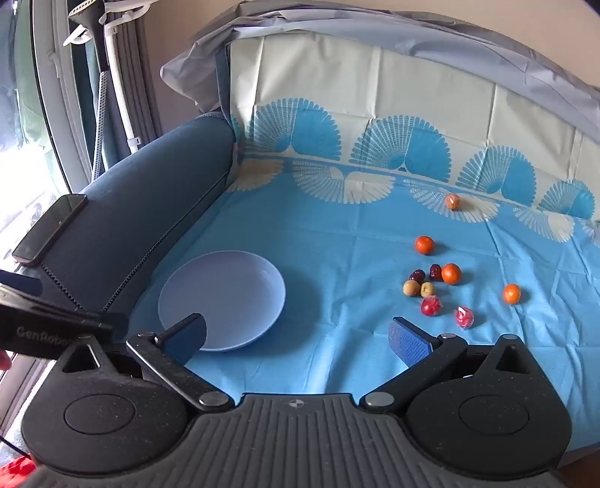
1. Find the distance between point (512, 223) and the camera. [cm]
I'd say 54.0 centimetres.
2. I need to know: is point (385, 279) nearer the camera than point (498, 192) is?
Yes
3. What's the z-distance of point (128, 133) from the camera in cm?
Around 73.5 centimetres.
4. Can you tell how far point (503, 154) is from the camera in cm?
56.3 centimetres.
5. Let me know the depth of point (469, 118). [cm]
Its depth is about 55.2 centimetres.
